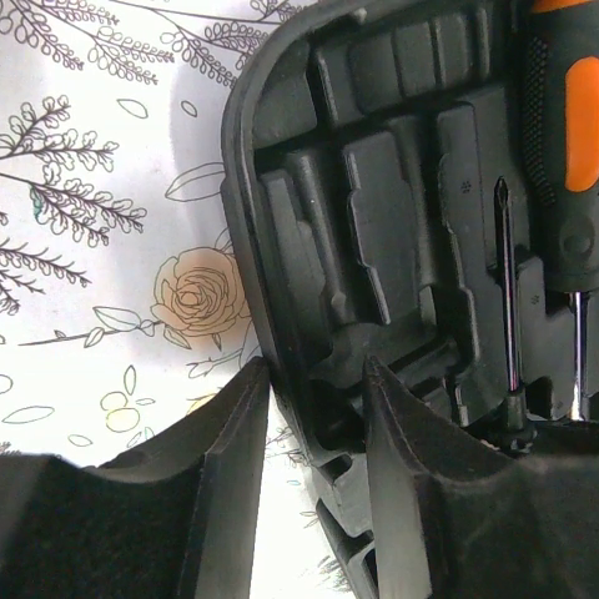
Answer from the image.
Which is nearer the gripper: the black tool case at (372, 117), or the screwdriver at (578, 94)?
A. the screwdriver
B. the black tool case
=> B
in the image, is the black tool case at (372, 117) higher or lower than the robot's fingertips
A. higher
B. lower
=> A
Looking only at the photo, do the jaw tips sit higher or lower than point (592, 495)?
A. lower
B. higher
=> B
